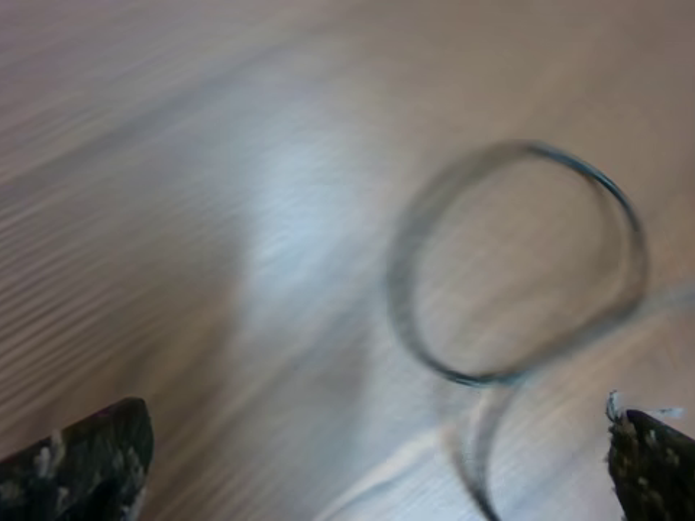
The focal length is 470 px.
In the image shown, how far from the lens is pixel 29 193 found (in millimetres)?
219

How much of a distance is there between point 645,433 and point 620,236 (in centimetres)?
23.8

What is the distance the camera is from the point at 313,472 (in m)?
0.241

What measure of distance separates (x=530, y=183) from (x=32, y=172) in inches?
9.90

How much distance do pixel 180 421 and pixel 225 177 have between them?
0.119 m

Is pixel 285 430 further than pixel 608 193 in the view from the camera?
No

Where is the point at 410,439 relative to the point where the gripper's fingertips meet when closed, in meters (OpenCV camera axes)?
(0.027, 0.063, 0.156)

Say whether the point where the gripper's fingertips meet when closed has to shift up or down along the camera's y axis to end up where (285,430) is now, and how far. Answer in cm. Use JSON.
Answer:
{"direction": "down", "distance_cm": 5.1}

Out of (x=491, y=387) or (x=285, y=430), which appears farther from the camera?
(x=491, y=387)

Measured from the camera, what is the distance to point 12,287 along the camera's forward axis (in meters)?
0.217

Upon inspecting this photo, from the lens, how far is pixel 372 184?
9.82 inches

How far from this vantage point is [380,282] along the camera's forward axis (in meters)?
0.249

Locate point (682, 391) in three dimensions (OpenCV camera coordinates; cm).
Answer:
(22.0, 8.6, 28.9)

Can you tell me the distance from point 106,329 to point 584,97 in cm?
29.2

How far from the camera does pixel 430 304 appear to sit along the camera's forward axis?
0.255 metres

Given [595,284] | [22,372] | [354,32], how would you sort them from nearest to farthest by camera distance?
[22,372] < [354,32] < [595,284]

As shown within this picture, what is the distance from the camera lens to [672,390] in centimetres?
28.7

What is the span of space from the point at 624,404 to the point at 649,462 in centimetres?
24.2

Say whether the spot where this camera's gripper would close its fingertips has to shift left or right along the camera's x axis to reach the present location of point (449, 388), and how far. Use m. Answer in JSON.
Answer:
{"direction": "right", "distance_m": 0.049}

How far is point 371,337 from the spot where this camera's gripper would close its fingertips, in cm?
15.3

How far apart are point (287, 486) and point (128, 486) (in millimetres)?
164

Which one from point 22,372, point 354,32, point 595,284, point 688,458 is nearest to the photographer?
point 688,458

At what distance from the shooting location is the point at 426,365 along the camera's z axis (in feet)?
0.832

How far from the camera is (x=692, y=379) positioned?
291 millimetres

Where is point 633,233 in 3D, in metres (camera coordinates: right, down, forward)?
(0.181, -0.017, 0.283)

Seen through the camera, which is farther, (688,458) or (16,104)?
(16,104)

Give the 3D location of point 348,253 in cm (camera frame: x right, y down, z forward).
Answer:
(0.1, -0.3, 24.6)
